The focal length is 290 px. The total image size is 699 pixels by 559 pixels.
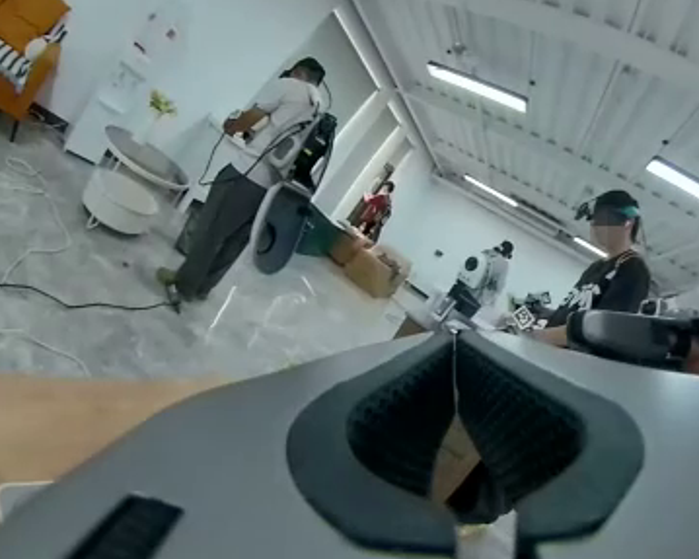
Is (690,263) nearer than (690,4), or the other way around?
(690,4)

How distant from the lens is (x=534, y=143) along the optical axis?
9.436ft

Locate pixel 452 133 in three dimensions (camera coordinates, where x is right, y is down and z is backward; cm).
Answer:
(166.4, -246.9, -437.4)

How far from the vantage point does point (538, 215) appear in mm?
4409

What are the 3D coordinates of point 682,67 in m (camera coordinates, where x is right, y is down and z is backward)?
(1.952, -1.193, -0.692)

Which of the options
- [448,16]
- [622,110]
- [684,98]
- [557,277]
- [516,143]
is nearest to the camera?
[684,98]

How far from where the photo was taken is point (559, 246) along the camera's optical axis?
4.321 m

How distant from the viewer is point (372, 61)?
10.980 ft

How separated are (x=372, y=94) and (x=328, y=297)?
2999 millimetres

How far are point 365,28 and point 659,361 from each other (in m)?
4.178

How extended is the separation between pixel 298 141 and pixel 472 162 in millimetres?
4379

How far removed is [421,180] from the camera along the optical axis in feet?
17.124

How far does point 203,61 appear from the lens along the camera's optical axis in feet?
7.238

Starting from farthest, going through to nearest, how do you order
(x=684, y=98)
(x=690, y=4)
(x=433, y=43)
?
1. (x=433, y=43)
2. (x=684, y=98)
3. (x=690, y=4)

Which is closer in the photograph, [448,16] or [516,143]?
[448,16]

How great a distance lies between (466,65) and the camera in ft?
7.838

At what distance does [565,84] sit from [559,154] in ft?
3.985

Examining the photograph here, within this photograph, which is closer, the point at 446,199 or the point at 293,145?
the point at 293,145

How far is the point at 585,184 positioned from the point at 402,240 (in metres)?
3.320

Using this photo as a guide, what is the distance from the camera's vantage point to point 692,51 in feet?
1.950

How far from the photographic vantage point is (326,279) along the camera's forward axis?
376.5cm

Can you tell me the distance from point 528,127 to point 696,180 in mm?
2091

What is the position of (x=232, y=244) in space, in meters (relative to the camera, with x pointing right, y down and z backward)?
(-0.623, -0.164, -1.630)
